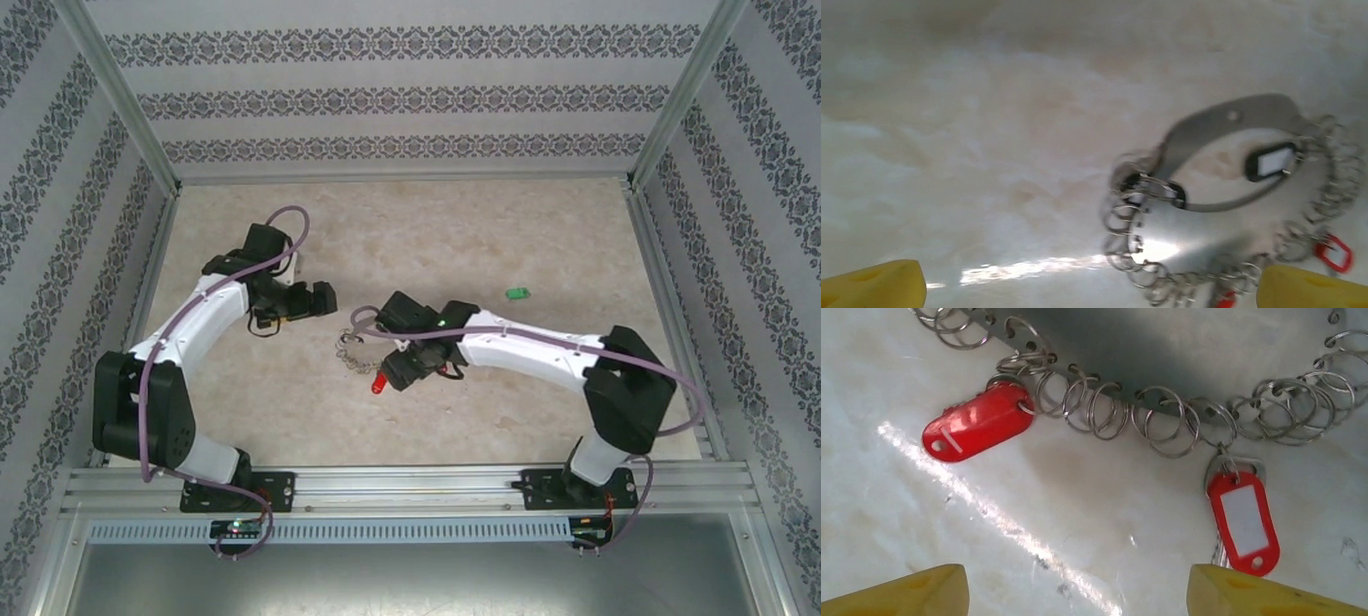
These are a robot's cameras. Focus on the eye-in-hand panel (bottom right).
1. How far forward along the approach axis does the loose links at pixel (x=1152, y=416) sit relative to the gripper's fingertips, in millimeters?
79 mm
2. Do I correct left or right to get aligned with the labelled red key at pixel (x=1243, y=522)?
right
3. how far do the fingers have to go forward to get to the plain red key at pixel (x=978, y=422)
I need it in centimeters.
7.5 cm
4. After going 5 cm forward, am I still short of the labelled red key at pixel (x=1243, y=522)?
yes
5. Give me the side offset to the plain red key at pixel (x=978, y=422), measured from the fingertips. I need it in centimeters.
left by 4.0 cm
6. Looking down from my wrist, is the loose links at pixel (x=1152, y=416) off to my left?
no
